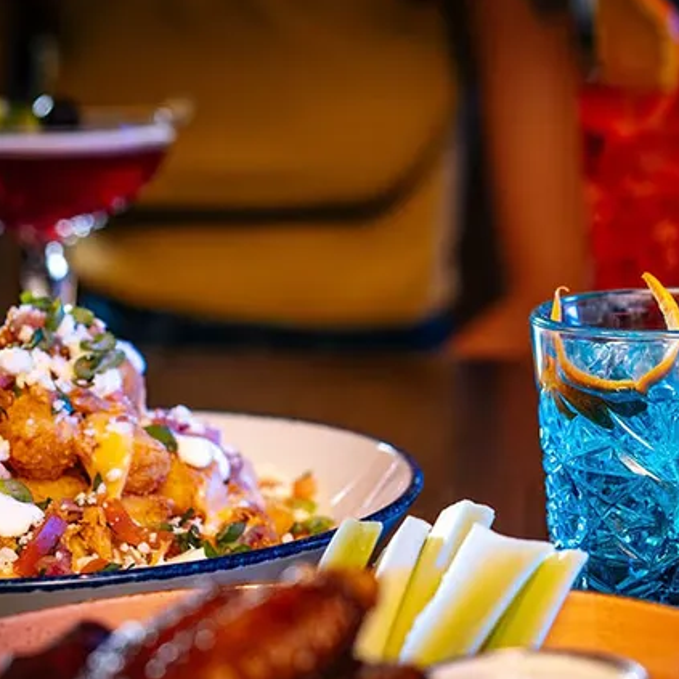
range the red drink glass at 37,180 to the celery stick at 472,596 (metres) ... 0.473
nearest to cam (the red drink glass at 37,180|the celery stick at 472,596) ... celery stick
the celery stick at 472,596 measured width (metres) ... 0.018
